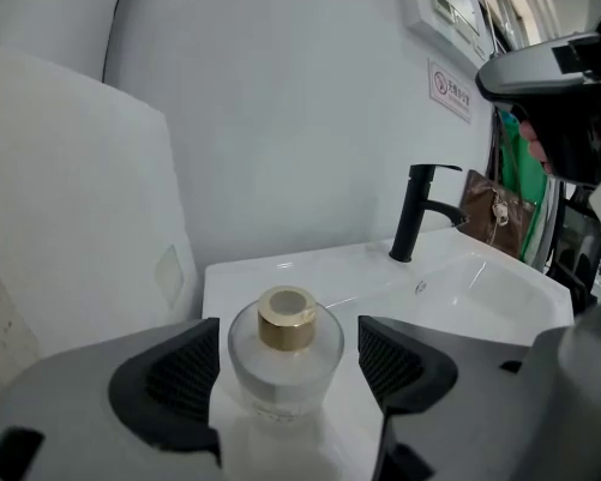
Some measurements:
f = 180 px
Between point (302, 254) and the white sink counter at pixel (328, 275), the one that lies farther from the camera is point (302, 254).
The distance between the lens and point (226, 311) is 19.4 cm.
The actual distance between the white sink counter at pixel (328, 275) and point (226, 311) is close to 14.9 cm.
Along the camera's viewing axis, point (300, 150) is 27.5 cm out.
Checking point (169, 115) against point (425, 289), the one with less depth is point (169, 115).
Measured from the camera, point (370, 88) is 26.8 cm away.
